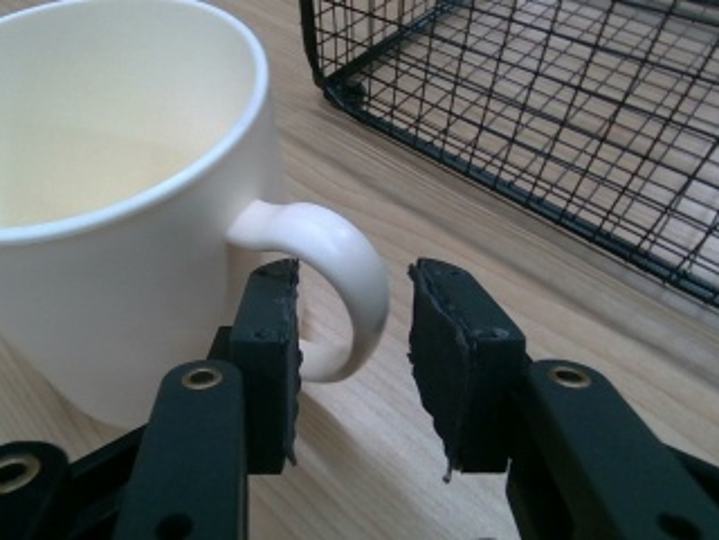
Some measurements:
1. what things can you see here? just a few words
a white mug, a black wire basket, a wooden surface and black gripper fingers
2. How much distance separates the camera from the surface at x=520, y=41? A rough figure will do. Reply in plain English.
Roughly 27 centimeters from the viewpoint.
3. From the camera's viewpoint, is the surface at x=583, y=124 closer in than the surface at x=454, y=228? Write 1 for yes and 0 for no.
0
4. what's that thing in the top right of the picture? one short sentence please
it's a black wire mesh basket.
5. Is the separation between the mug at x=64, y=203 and the camera under 6 centimeters? Write 1 for yes and 0 for no.
0
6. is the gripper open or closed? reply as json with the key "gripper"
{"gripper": "open"}
7. Along the viewing direction, how far away is the surface at x=479, y=151? A rough figure will do. Reply in plain English.
22 centimeters, roughly.
